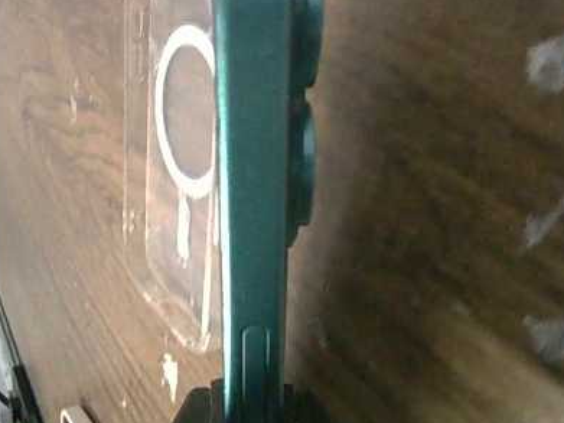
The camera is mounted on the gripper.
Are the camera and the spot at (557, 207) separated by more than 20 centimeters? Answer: no
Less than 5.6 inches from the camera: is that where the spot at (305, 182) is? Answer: yes
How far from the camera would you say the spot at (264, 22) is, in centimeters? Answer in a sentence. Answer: Seen from the camera, the spot at (264, 22) lies at a depth of 5.3 centimeters.
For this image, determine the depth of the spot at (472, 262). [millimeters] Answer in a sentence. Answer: The camera is separated from the spot at (472, 262) by 104 millimeters.
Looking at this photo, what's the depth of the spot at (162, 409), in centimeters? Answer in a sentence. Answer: The camera is separated from the spot at (162, 409) by 24.6 centimeters.
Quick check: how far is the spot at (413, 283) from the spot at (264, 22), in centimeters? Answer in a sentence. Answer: The estimated distance from the spot at (264, 22) to the spot at (413, 283) is 7.7 centimeters.
